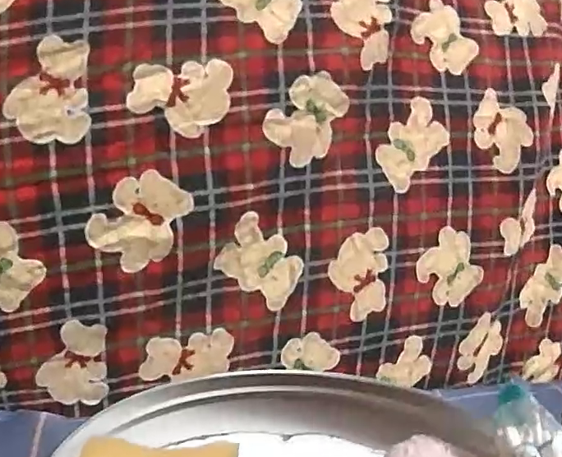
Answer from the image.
How much distance separates the camera from the round metal tin near (x=237, y=386)?
1) 31 cm
2) 7 cm
3) 67 cm
4) 15 cm

1) 31 cm

Camera distance of the surface at (x=307, y=297)?
1) 85 cm
2) 42 cm
3) 21 cm
4) 172 cm

2) 42 cm

Give me the depth of the red plaid bear-print quilt near (x=73, y=86).
1) 12 cm
2) 31 cm
3) 19 cm
4) 51 cm

2) 31 cm

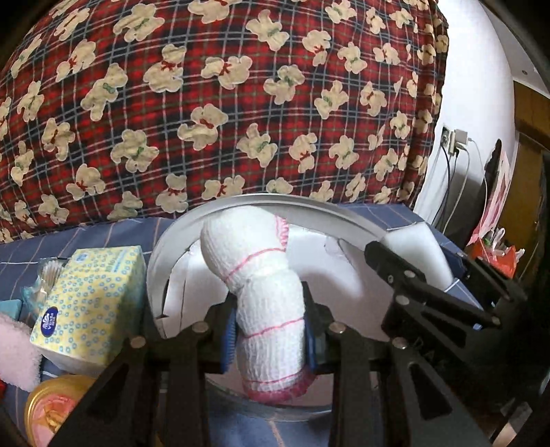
How much distance separates the camera from the rolled white cloth near (x=266, y=296)?
1) 2 cm
2) 4 cm
3) 9 cm

3) 9 cm

Camera distance of the round tin near (x=344, y=211)?
1) 58 cm
2) 120 cm
3) 28 cm
4) 248 cm

3) 28 cm

Give me the depth of the surface at (x=265, y=172).
1) 17 cm
2) 4 cm
3) 8 cm
4) 37 cm

4) 37 cm

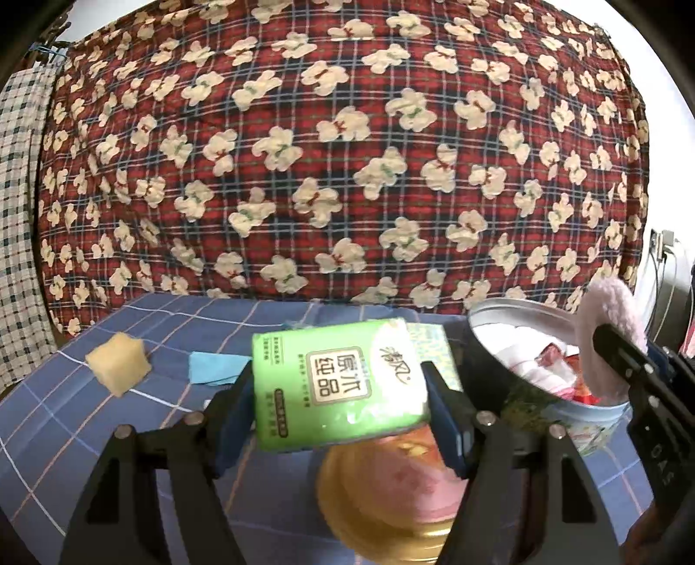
How much distance separates the camera from the surface at (x=211, y=103)?
1) 64 cm
2) 31 cm

2) 31 cm

Camera distance of the surface at (x=330, y=265)?
1) 24 cm
2) 8 cm
3) 42 cm
4) 14 cm

3) 42 cm

Give me the depth of the green tissue pack near (x=339, y=383).
1) 5 cm
2) 10 cm

2) 10 cm

